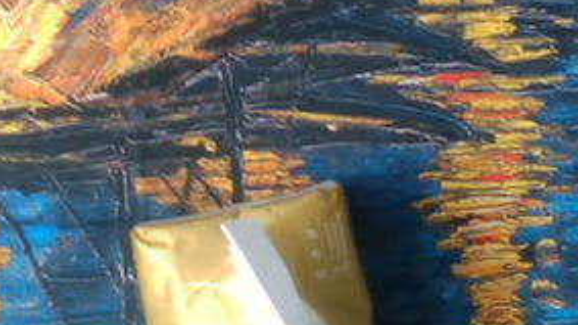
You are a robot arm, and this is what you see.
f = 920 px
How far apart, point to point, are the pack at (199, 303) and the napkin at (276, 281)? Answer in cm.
around 5.7 cm
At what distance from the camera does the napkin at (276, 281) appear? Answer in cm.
around 32.4 cm
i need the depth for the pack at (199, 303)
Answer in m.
around 0.370 m
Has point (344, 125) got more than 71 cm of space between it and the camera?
no
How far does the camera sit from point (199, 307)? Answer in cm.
around 37.0 cm
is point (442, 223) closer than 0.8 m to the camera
yes
